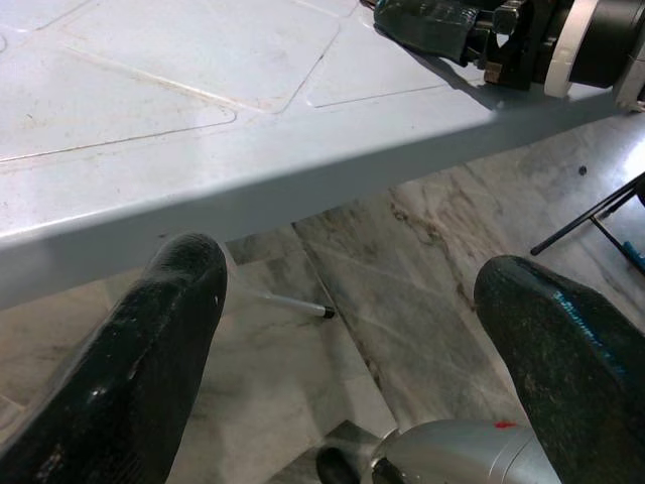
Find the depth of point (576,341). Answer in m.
Close to 0.066 m.

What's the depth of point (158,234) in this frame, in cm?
That's 15.8 cm.

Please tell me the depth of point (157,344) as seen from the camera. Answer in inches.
2.5 in or so.

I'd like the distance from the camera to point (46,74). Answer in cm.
The depth is 16.9 cm.

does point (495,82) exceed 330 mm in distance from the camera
No.

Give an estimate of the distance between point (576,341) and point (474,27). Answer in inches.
It comes to 8.6 in.

